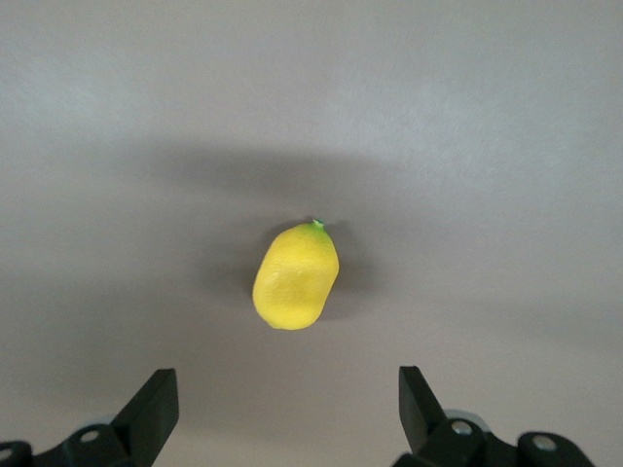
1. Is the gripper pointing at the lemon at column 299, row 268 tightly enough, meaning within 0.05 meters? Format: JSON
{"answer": true}
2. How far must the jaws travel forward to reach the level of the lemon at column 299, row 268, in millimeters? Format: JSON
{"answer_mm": 115}
